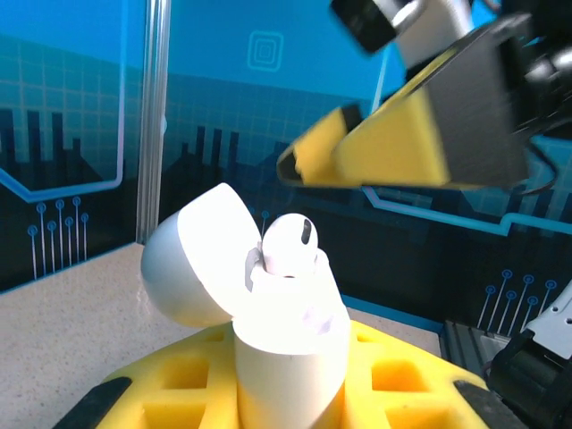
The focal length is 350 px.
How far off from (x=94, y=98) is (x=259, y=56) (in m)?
0.342

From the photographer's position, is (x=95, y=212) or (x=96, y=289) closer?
(x=96, y=289)

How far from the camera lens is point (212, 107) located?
2.564 ft

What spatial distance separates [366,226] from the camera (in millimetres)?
725

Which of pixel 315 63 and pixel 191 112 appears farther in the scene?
pixel 191 112

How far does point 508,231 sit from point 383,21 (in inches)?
23.48

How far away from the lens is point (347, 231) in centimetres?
74.0

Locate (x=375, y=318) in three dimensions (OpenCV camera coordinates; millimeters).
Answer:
(174, 203, 674)

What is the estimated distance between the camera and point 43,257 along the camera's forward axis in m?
0.653

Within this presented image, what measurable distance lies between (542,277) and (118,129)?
90.2 centimetres

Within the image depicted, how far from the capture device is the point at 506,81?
0.463 ft

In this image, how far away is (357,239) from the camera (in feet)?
2.416

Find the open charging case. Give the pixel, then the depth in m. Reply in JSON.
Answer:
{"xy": [288, 343], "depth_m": 0.056}

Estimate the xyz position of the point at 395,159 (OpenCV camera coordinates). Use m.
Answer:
(0.041, -0.020, 0.129)

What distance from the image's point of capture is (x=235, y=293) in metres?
0.064

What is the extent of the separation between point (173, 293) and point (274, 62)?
733 millimetres

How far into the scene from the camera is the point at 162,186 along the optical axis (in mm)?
867

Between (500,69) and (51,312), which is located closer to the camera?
(500,69)
